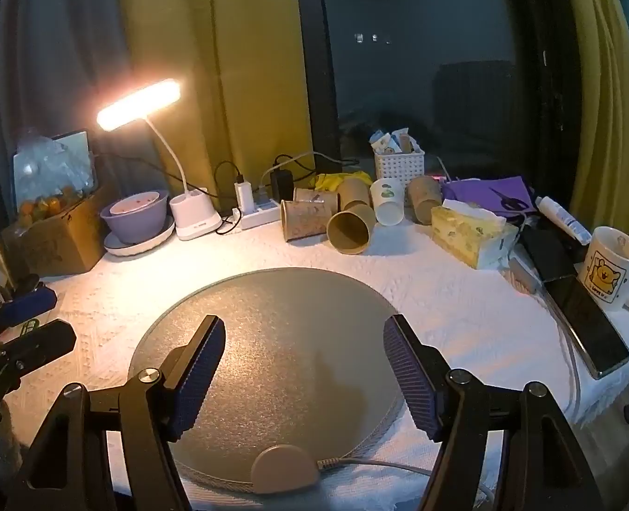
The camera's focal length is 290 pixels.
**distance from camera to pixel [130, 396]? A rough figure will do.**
I'd estimate 6 centimeters.

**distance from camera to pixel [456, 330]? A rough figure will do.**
I'd estimate 29 centimeters.

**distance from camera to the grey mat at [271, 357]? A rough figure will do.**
I'd estimate 28 centimeters.

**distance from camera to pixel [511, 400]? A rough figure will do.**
I'd estimate 7 centimeters.

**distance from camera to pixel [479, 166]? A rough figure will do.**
I'd estimate 91 centimeters.

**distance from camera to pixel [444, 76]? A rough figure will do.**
I'd estimate 74 centimeters.

